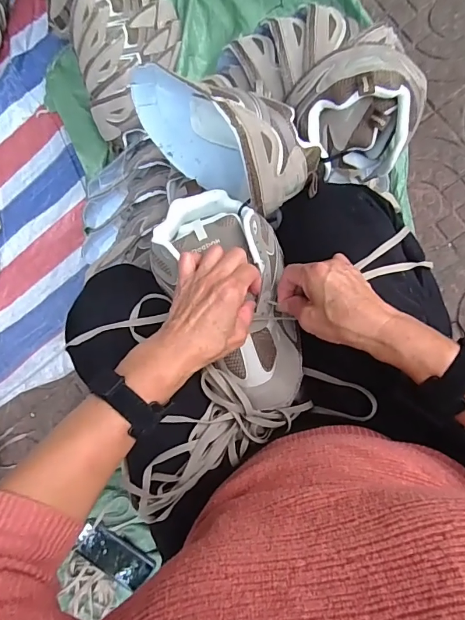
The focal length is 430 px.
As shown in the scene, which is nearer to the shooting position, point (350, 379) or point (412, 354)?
point (412, 354)

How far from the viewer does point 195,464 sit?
0.44 metres

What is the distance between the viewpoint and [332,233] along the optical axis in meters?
0.52

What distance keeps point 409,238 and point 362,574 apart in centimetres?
40.0

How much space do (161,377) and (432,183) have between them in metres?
0.64

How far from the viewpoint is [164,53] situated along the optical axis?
2.484 feet

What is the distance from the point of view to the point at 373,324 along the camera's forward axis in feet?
1.19

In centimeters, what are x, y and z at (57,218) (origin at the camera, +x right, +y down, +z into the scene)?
(-36.7, -19.2, 89.6)

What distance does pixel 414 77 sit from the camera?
1.454ft

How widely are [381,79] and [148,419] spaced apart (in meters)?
0.39

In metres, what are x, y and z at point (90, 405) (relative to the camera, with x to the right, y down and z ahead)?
(-0.120, 0.081, 0.359)

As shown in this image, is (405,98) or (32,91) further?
(32,91)

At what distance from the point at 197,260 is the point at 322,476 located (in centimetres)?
23.6

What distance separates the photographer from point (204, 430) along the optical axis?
45.8cm

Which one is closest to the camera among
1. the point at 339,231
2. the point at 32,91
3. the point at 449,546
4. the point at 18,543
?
the point at 449,546

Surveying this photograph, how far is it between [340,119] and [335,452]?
36.0cm

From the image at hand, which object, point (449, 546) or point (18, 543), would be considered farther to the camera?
point (18, 543)

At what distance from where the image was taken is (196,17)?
0.81 m

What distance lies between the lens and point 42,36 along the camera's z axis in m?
0.90

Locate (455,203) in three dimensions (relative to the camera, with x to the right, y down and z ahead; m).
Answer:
(0.399, -0.191, 0.760)

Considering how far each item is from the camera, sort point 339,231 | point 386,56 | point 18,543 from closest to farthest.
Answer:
point 18,543 < point 386,56 < point 339,231

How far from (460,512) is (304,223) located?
37.8 cm

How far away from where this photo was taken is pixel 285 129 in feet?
1.43
